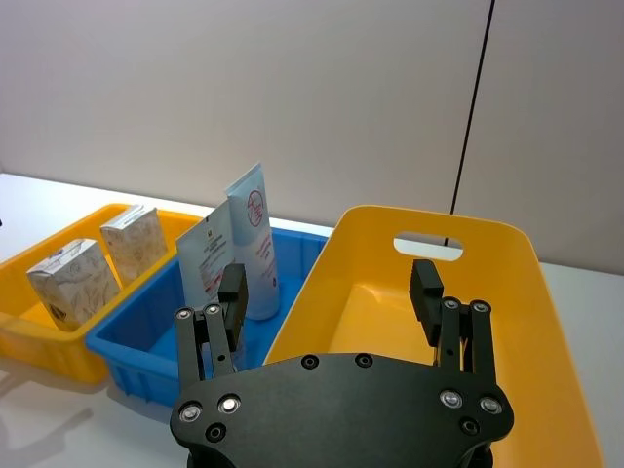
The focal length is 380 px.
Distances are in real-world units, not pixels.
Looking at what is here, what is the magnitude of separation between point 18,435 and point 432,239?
53.5 centimetres

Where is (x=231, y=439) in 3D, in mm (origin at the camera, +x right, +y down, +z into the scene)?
(-22, 55, 101)

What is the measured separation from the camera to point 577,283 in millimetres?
503

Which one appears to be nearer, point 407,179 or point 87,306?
point 87,306

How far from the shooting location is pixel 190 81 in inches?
22.15

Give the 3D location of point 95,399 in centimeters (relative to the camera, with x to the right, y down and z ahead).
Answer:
(-21.2, 16.2, 36.8)

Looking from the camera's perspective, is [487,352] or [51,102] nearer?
[487,352]

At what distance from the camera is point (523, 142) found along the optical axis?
1.510 ft

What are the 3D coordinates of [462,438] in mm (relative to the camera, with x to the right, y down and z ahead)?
(38, 53, 97)

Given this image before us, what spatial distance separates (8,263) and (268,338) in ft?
1.058

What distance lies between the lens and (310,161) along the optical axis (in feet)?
1.871

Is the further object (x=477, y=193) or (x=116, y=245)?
(x=477, y=193)

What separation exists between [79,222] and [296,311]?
0.360 metres

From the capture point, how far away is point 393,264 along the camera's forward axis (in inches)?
17.49

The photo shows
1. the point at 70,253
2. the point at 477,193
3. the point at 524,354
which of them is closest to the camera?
the point at 524,354

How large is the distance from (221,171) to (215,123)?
81mm

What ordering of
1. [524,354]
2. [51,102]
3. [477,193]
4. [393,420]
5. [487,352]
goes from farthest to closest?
[51,102] > [477,193] > [524,354] > [487,352] > [393,420]

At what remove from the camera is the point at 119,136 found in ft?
2.187

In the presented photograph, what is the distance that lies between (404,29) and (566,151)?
0.789 ft

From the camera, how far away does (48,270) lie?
352 mm

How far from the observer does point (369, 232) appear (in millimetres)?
427

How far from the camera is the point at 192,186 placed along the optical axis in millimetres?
674

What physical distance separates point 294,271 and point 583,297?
368mm
